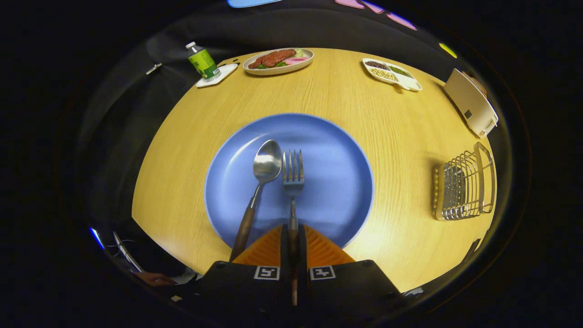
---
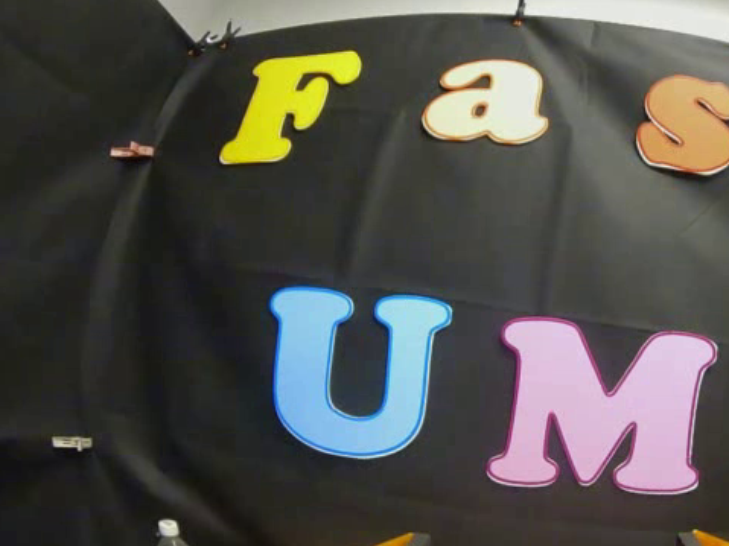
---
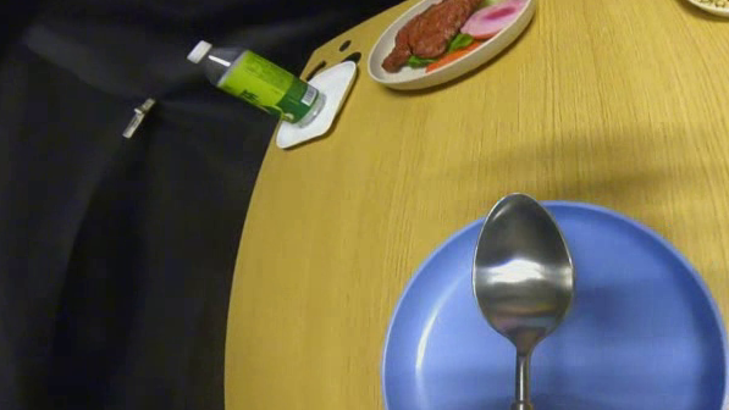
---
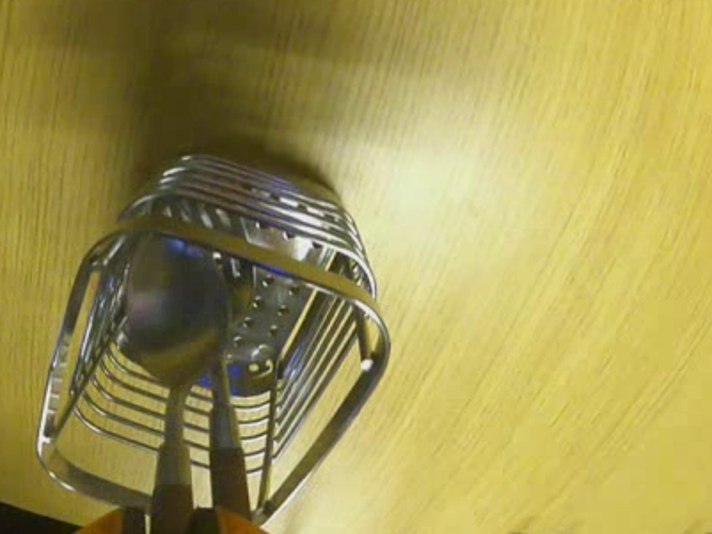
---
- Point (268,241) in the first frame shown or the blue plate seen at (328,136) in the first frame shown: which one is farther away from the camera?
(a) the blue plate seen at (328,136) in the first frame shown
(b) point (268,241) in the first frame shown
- (a)
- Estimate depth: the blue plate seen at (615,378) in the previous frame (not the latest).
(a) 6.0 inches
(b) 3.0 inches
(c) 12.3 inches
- (a)
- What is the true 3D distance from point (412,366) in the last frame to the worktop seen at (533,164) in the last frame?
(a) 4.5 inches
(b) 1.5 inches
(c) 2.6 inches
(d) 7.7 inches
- (a)
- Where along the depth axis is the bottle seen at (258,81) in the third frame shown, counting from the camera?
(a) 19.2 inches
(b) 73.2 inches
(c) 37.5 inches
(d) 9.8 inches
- (a)
